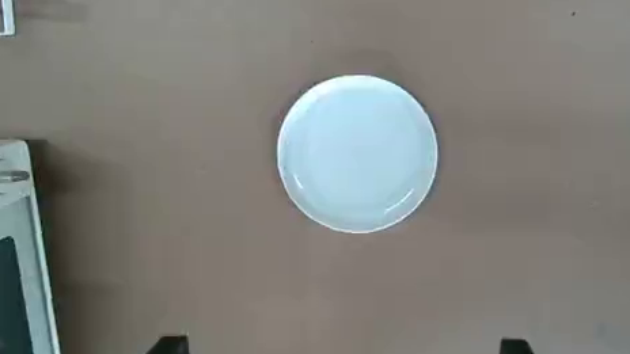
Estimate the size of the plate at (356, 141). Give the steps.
Real span ≈ 18.6 cm
Opposite edges: (277, 153), (437, 153)
Span in pixels = 437 − 277 = 160 px
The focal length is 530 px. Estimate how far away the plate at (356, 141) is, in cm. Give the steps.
Distance from the camera = focal length × real span ÷ span in pixels = 530 × 18.6 ÷ 160 = 61.6 cm
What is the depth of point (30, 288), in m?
0.601
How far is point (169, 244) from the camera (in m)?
0.652
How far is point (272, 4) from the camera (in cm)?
59.0
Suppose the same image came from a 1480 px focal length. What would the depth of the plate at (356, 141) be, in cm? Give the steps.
Distance from the camera = focal length × real span ÷ span in pixels = 1480 × 18.6 ÷ 160 = 172.1 cm
